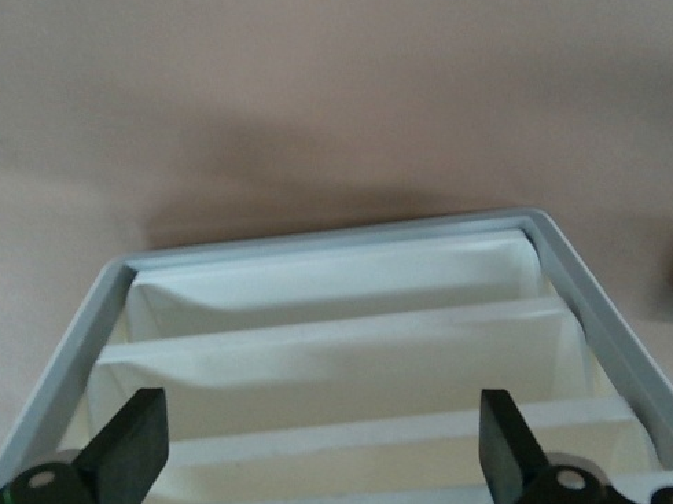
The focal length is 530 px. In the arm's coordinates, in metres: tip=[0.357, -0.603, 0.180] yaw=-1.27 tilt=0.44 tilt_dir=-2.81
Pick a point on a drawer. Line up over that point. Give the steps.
Drawer: pixel (324, 344)
Where the gripper would land: (333, 166)
Offset right in the image ~ -0.006 m
Offset up in the image ~ -0.059 m
Image right, in the arm's axes = (cos(yaw), sin(yaw)) = (cos(-1.27), sin(-1.27)) = (0.296, -0.955)
Image up, in the arm's axes = (-sin(yaw), cos(yaw)) = (0.955, 0.296)
Move = offset right * image right + offset up * image up = -0.006 * (0.296, -0.955) + (-0.059) * (0.955, 0.296) = (-0.058, -0.012) m
Target = tip + move = (0.357, -0.603) + (-0.058, -0.012) = (0.299, -0.615) m
Length of the move = sqrt((-0.058)**2 + (-0.012)**2) = 0.059 m
Lined up already (within 0.02 m)? 0.059 >= 0.02, so no
